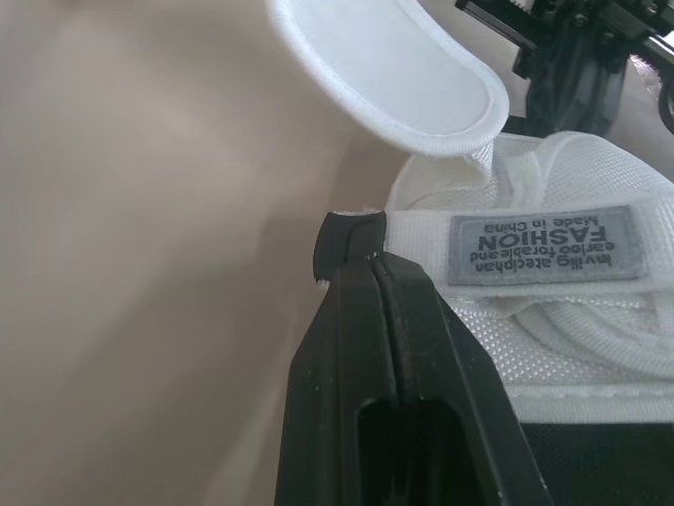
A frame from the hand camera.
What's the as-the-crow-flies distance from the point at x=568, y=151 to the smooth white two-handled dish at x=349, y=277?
Can't see any smooth white two-handled dish

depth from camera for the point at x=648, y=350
82 mm

